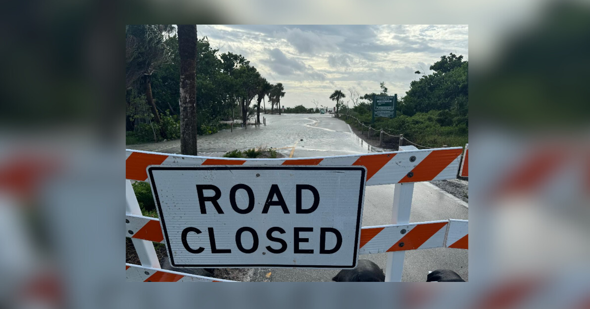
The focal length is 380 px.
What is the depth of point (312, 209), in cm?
217.9
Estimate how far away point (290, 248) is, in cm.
225.4
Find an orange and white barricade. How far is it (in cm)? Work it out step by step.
Location: (370, 237)
Edge pixels: (127, 213), (465, 220)
Span in pixels = √((465 − 127)² + (220 − 213)²) = 338 px
Physical span ≈ 205.3 cm
Depth = focal length × physical span / span in pixels = 380 × 205.3 / 338 = 230.8 cm
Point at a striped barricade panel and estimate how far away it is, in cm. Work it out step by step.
Location: (372, 164)
Edge pixels: (125, 164), (457, 166)
Span in pixels = √((457 − 125)² + (166 − 164)²) = 332 px
Physical span ≈ 190.9 cm
Depth = focal length × physical span / span in pixels = 380 × 190.9 / 332 = 218.5 cm
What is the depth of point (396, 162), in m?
2.174
